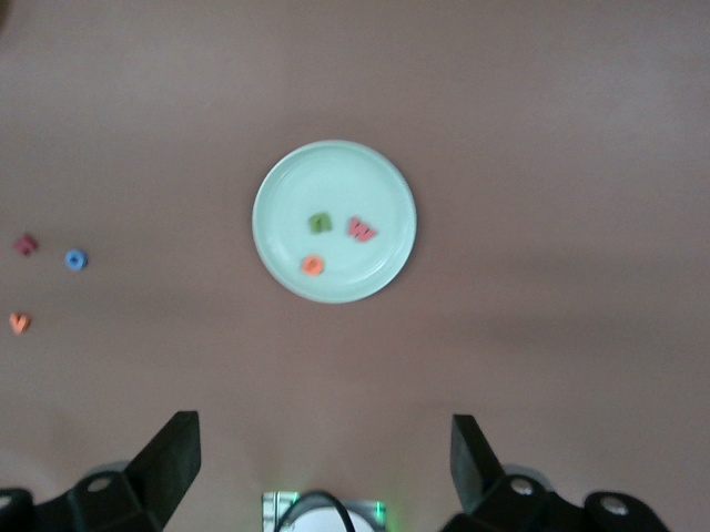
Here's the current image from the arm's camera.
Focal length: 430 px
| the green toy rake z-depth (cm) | No green toy rake in this image. |
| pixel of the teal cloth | No teal cloth visible. |
| real distance the green plate located at (283, 178) to the surface at (30, 100) (cm) | 33.0 |
